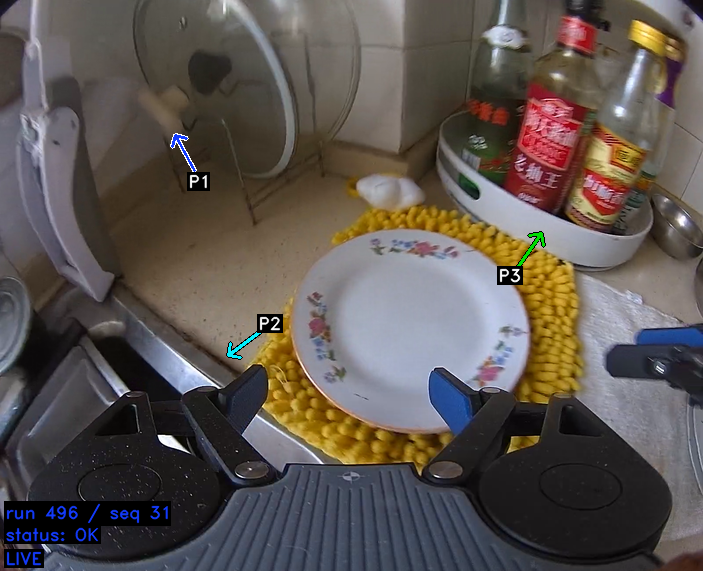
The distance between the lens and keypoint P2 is 24 centimeters.
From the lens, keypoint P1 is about 25 centimeters away.
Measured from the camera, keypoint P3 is 26 centimeters away.
